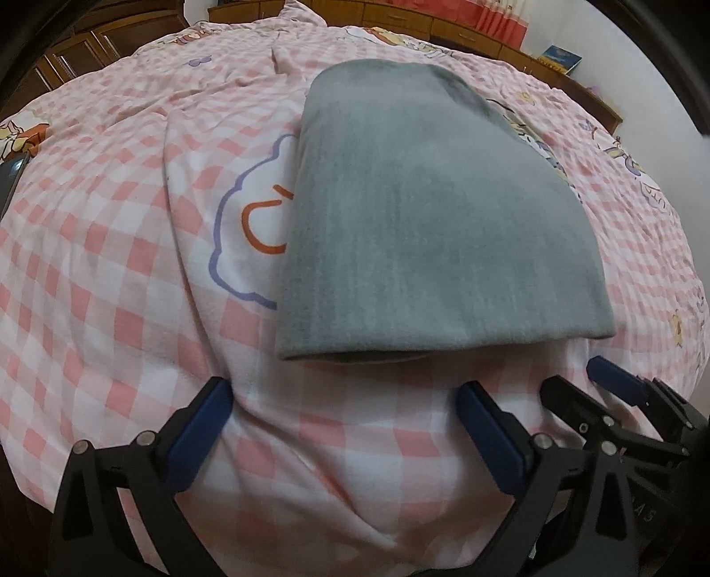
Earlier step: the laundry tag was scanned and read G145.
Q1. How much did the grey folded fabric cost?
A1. Can't tell from the photo.

Q2. How far from the folded grey pants near <426, 222> is the pink-checked bedspread near <111, 266>, in millimeters? No need to be exact. Digits only.
A2. 142

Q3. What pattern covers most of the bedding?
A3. Pink and white checks.

Q4. Estimate the camera's range to the folded grey pants near <426, 222>. I need it in millimeters. No need to be exact. Digits only.
A4. 85

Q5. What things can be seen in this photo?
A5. Grey folded fabric, a bed with bedding, wooden furniture, a red curtain, black gripper parts with blue pads.

Q6. Depth-wise, pixel <187, 171> or pixel <340, 149>: which comes first?
A6. pixel <340, 149>

Q7. What depth would a depth sensor at the camera report for the pink-checked bedspread near <111, 266>, in millimeters? No need to be exact. Digits only.
A7. 96

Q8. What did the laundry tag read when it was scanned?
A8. G145

